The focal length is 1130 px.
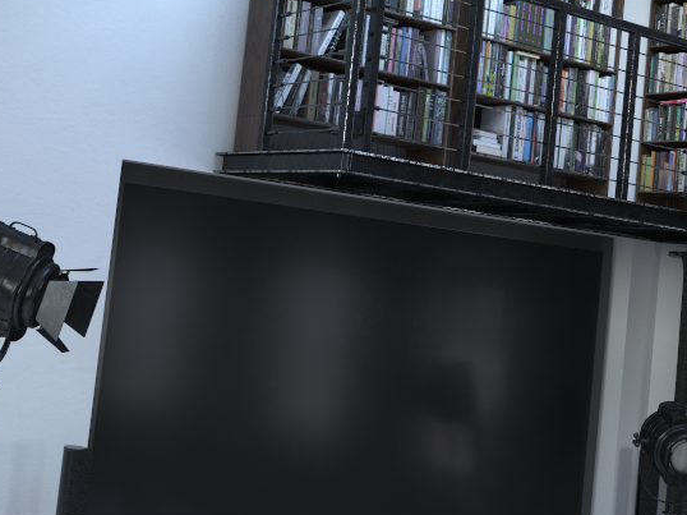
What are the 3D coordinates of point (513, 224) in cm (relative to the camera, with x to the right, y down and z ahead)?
(94, -19, 646)

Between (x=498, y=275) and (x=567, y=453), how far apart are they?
1.18 m

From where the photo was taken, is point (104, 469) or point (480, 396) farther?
point (480, 396)

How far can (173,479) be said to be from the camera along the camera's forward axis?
17.1 feet

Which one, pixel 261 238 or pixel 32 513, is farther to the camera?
pixel 261 238

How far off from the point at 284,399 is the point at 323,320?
1.44ft

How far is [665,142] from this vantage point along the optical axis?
6751mm

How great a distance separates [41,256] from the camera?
12.6 feet

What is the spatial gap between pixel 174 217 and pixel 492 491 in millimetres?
2523

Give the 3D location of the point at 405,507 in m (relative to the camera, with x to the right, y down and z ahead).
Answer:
(0.31, 1.29, 6.09)

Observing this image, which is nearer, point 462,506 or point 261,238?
point 261,238

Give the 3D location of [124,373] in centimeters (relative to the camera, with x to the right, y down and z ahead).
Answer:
(-98, 52, 503)

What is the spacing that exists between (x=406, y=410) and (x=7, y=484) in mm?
2233

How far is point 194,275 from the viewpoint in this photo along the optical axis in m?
5.22

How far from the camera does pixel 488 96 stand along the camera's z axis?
5.72 metres

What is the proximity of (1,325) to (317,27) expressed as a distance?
6.83 ft

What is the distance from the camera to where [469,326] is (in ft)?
20.6

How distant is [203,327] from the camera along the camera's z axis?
17.3 ft

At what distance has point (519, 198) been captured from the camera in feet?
16.4

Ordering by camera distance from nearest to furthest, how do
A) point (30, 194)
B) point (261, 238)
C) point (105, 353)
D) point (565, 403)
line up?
point (30, 194)
point (105, 353)
point (261, 238)
point (565, 403)

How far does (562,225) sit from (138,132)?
8.60 ft

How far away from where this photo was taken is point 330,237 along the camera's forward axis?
5.69 metres

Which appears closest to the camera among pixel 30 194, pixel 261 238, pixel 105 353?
pixel 30 194
